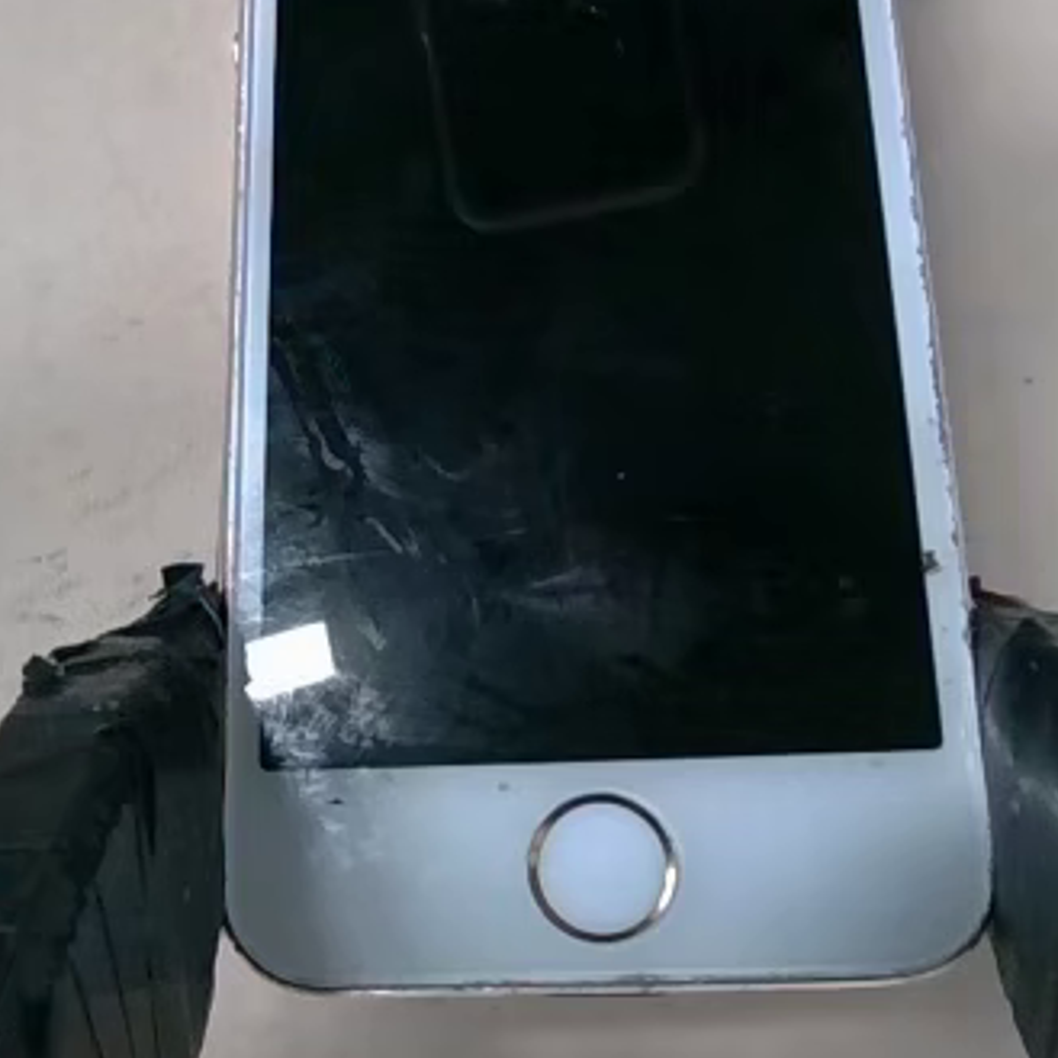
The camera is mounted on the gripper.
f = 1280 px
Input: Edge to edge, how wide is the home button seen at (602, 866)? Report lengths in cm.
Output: Around 1 centimeter across.
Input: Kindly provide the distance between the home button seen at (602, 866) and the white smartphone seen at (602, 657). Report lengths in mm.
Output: Looks like 15 millimeters.
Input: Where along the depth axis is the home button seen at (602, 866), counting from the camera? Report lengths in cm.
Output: Approximately 9 centimeters.
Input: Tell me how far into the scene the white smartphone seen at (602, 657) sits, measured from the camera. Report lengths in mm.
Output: Estimated at 93 millimeters.
